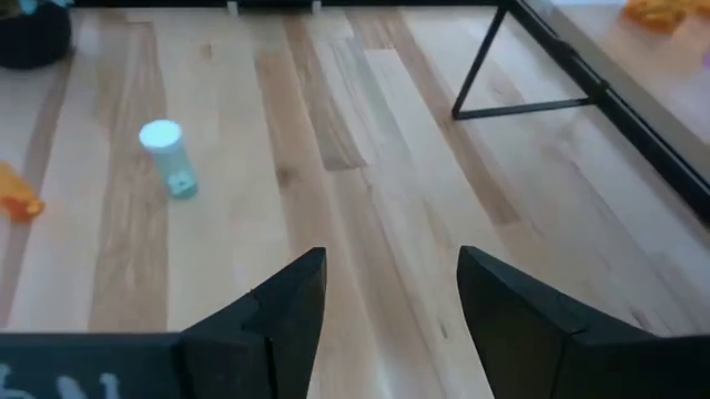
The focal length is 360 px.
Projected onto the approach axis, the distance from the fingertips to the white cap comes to 14.9 centimeters.
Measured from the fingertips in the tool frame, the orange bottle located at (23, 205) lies 25.0 centimeters left, 3.6 centimeters down and 13.8 centimeters forward.
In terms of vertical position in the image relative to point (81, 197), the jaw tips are further down.
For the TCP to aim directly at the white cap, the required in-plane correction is 14.7 centimeters left and 1.4 centimeters up.
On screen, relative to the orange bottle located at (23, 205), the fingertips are lower.
